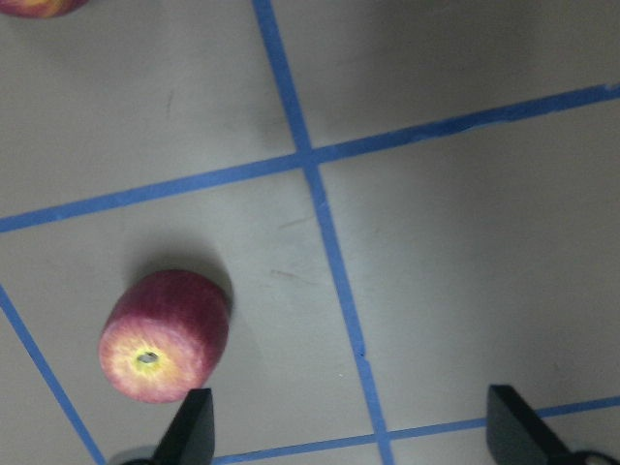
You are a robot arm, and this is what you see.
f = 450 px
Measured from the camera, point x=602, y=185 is 247 mm away.
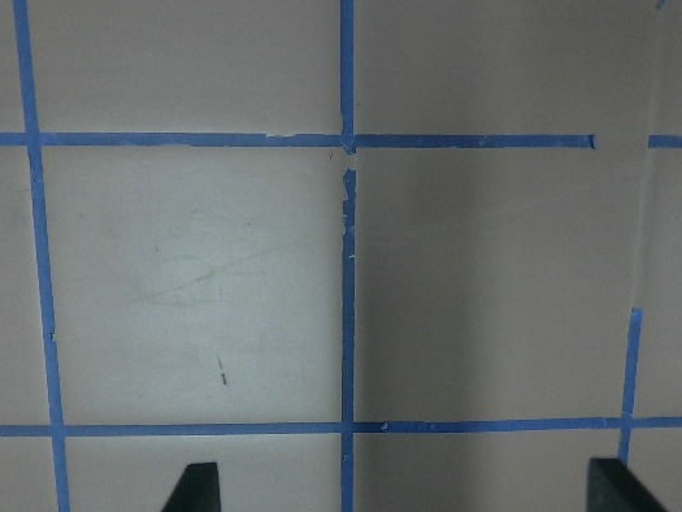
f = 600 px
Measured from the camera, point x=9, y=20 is 440 mm away.
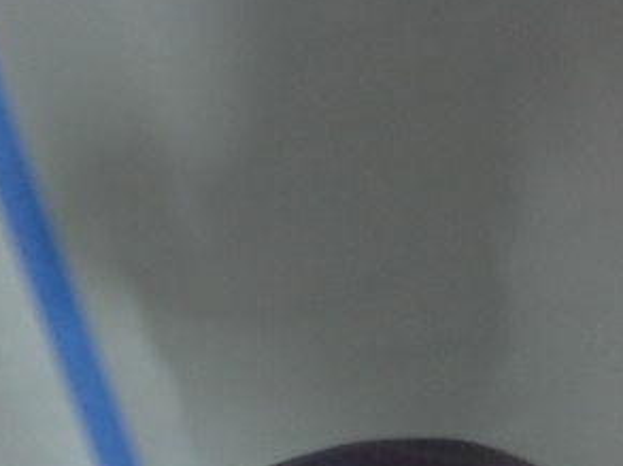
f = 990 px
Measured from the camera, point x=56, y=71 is 221 mm away.
